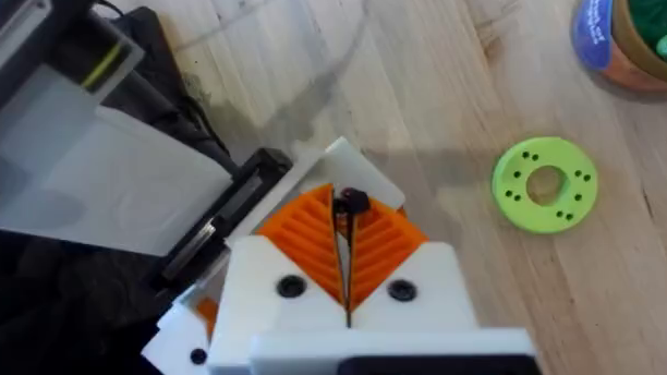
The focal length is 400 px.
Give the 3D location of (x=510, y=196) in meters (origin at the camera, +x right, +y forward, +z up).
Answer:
(0.162, 0.364, -0.008)

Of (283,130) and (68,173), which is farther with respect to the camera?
(283,130)

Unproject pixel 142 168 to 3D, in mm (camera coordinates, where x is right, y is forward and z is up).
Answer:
(-80, 168, 8)

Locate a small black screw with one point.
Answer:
(350, 198)

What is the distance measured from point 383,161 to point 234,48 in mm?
188

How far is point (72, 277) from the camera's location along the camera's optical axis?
1.386 m

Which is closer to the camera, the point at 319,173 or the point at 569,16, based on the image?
the point at 319,173

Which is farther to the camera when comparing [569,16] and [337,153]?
[569,16]

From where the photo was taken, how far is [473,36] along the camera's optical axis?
372 mm

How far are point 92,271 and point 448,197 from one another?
1400 mm

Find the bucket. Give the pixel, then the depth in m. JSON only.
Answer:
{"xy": [622, 40], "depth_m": 0.282}

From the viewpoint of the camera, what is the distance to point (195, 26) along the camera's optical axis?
0.404 metres

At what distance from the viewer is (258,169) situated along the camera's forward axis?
21.0 centimetres

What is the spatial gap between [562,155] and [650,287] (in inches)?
6.16

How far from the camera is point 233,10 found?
397 millimetres

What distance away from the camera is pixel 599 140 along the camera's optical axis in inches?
14.47

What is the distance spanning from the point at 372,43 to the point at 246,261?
30.9cm

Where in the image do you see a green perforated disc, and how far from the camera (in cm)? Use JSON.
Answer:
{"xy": [544, 184], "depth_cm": 37.5}

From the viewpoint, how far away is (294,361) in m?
0.093

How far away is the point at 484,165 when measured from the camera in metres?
0.382
